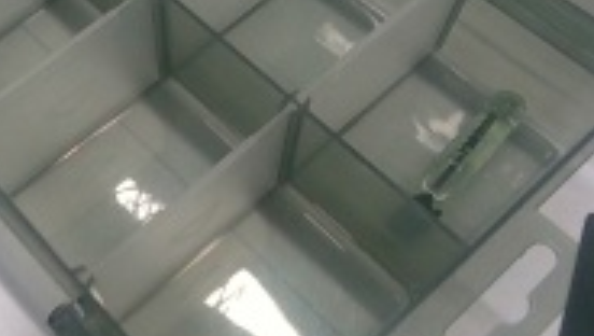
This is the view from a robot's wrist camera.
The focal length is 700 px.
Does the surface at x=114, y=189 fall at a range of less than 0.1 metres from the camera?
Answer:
no
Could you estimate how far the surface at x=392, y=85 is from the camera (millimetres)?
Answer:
approx. 215 millimetres
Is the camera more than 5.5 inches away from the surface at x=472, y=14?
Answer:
yes
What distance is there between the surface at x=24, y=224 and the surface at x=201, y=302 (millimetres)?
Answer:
approx. 55 millimetres
